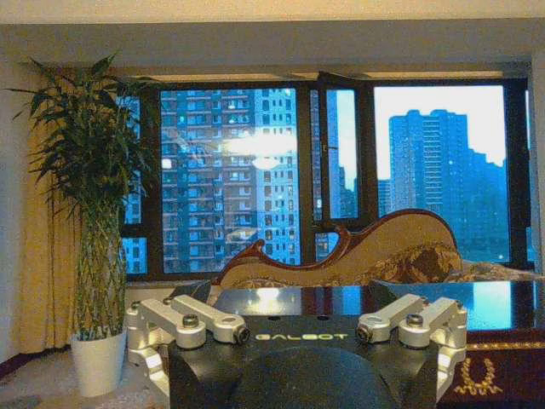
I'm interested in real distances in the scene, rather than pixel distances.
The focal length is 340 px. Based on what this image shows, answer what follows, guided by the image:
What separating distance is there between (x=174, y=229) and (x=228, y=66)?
132.1 cm

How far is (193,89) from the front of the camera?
8.827ft

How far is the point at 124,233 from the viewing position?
2.587m

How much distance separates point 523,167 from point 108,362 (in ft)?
11.394

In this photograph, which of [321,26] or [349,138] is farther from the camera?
[349,138]

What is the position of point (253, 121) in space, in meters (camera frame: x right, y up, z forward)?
(-0.169, 0.707, 2.742)

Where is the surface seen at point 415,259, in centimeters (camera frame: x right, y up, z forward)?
(79.4, -28.6, 188.7)

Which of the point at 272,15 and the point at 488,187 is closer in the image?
the point at 272,15

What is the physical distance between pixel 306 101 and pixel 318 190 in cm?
73.6

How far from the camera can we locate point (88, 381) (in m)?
1.761

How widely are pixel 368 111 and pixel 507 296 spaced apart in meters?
2.168

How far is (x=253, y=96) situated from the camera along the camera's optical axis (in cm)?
273.7

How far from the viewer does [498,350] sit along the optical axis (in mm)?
662

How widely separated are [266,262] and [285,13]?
1.394 meters

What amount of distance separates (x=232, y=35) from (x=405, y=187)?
1.826 meters

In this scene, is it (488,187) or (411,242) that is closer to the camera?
(411,242)

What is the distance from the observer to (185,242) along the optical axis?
2695mm

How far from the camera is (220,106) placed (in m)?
2.715

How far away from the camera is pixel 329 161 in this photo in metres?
2.739

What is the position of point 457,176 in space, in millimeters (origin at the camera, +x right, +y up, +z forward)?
(1577, 272, 2891)

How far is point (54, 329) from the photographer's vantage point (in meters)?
2.209
